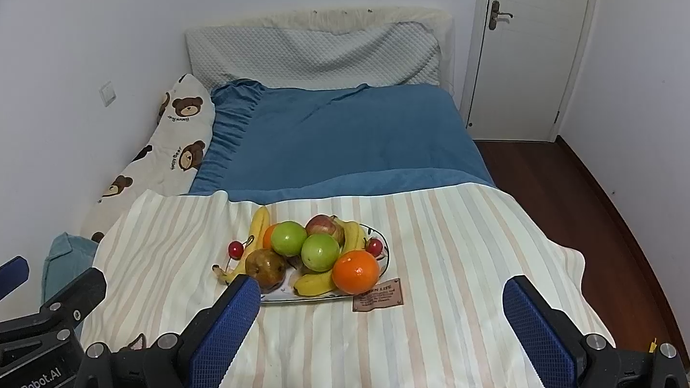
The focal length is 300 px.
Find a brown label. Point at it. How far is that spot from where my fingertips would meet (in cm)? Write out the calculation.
Where the fingertips would meet: at (382, 272), depth ≈ 12.9 cm
Brown label: at (378, 294), depth ≈ 39.6 cm
Ahead = object depth - fingertip depth = 39.6 - 12.9 = 26.7 cm
Right of the fingertips ≈ -0.3 cm
Down from the fingertips ≈ 10.8 cm
Straight-line distance = √(ahead² + right² + down²) = √(26.7² + (-0.3)² + 10.8²) = 28.8 cm
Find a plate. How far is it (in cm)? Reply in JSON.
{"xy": [310, 298], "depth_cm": 38.8}
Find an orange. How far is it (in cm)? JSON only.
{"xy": [356, 271], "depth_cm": 37.6}
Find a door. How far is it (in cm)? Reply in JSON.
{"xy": [533, 23], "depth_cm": 137.8}
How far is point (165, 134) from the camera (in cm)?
101.7
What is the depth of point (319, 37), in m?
1.374
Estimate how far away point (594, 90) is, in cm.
146.4
